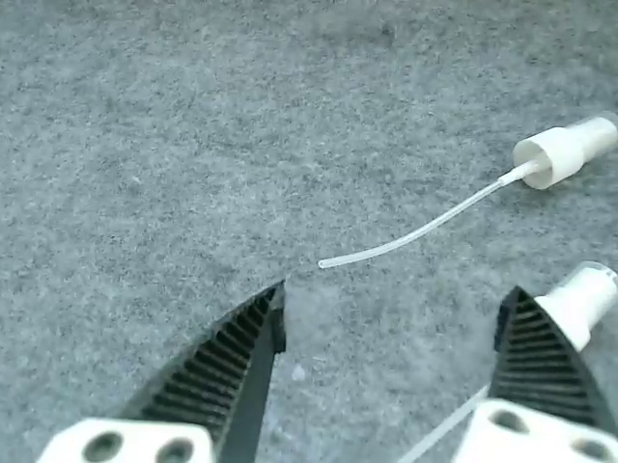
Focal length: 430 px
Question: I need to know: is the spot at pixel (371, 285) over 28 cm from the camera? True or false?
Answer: false

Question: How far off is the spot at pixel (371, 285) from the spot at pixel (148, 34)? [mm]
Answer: Around 213 mm, point to point.

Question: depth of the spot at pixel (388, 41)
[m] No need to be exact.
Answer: About 0.24 m.

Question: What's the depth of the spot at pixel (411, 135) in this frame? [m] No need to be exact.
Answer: Around 0.22 m.

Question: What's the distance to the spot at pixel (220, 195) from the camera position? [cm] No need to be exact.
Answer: 21 cm from the camera.

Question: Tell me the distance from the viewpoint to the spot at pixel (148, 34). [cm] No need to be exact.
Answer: I'd estimate 27 cm.

